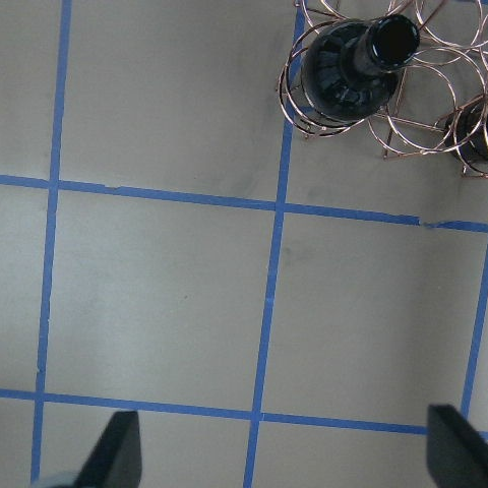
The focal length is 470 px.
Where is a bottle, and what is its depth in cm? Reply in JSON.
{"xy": [348, 78], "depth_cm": 32.2}
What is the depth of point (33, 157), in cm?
49.9
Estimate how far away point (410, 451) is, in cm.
54.4
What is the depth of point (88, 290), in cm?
51.7
